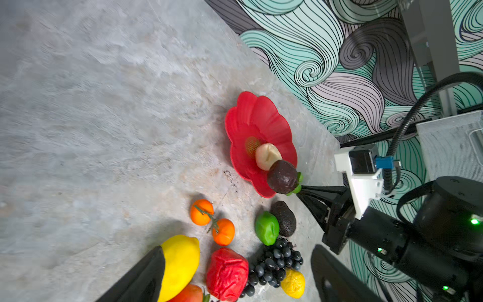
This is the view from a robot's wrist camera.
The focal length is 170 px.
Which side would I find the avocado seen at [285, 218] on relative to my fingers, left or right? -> Right.
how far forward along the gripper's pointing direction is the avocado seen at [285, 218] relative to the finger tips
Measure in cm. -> 23.6cm.
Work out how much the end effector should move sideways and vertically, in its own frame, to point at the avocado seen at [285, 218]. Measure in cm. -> Right: 11.6cm / down: 22.0cm.
